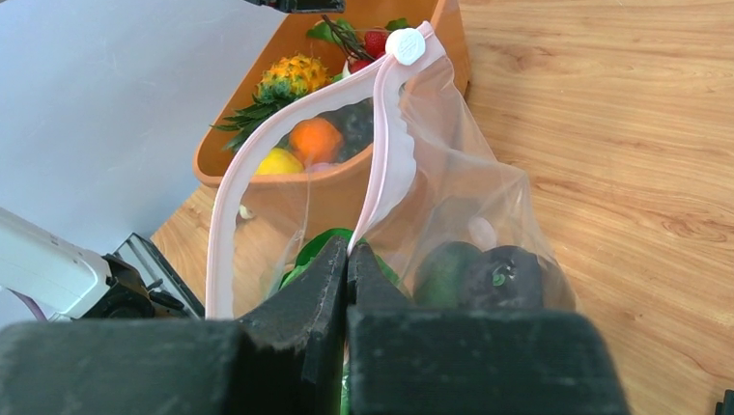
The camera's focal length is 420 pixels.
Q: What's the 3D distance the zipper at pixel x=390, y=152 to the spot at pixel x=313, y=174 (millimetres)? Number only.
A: 217
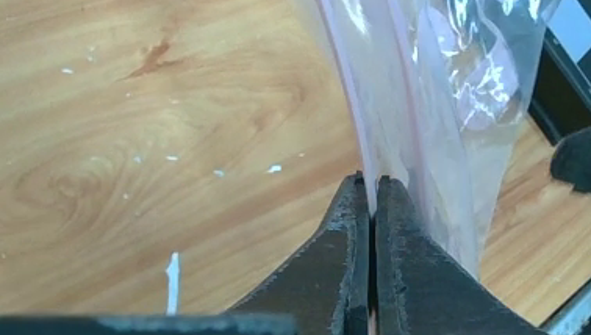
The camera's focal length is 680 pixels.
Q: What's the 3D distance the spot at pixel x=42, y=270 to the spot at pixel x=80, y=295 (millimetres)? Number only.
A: 16
